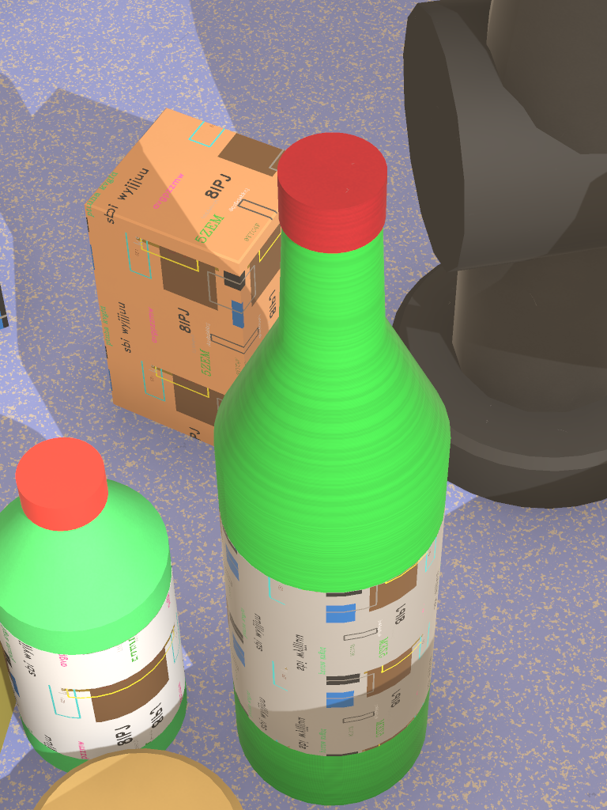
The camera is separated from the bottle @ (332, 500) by 55.9 centimeters.
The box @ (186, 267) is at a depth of 73.2 centimeters.
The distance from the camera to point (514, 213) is 66.7 centimeters.
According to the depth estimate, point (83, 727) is 68.6 centimeters from the camera.
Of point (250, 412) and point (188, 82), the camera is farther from point (188, 82).
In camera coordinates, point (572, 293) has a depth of 72.6 centimeters.
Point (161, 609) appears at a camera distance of 65.8 centimeters.
